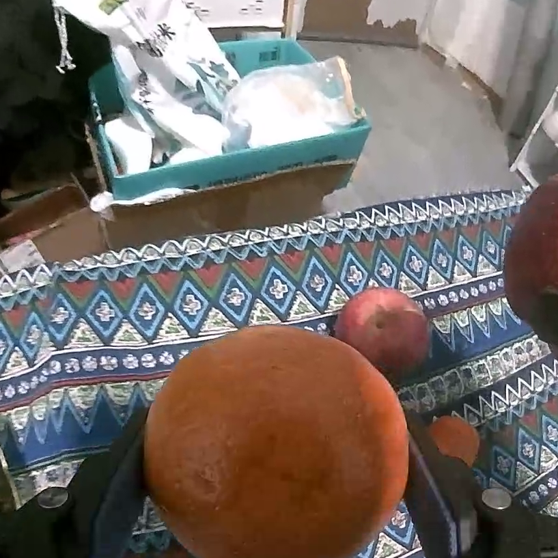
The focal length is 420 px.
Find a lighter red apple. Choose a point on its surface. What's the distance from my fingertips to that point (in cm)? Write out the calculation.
Where the fingertips would meet: pixel (270, 413), depth ≈ 13.1 cm
Lighter red apple: pixel (380, 326), depth ≈ 29.4 cm
Forward = object depth - fingertip depth = 29.4 - 13.1 = 16.3 cm
Right of the fingertips ≈ 7.9 cm
Down from the fingertips ≈ -1.9 cm
Straight-line distance = √(forward² + right² + down²) = √(16.3² + 7.9² + (-1.9)²) = 18.2 cm
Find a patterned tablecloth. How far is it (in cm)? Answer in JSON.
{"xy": [207, 295], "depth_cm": 33.8}
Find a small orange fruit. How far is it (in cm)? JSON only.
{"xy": [456, 437], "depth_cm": 27.5}
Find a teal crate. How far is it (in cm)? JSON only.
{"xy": [233, 165], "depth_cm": 47.8}
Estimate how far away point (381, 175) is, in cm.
103.5
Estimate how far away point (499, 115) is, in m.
1.311
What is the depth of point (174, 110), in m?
0.484
